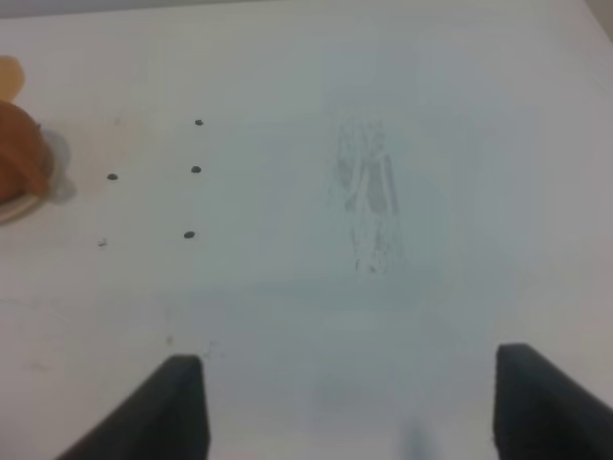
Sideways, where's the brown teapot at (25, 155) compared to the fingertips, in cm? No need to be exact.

Left by 22 cm.

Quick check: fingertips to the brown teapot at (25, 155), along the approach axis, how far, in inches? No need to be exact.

14 in.

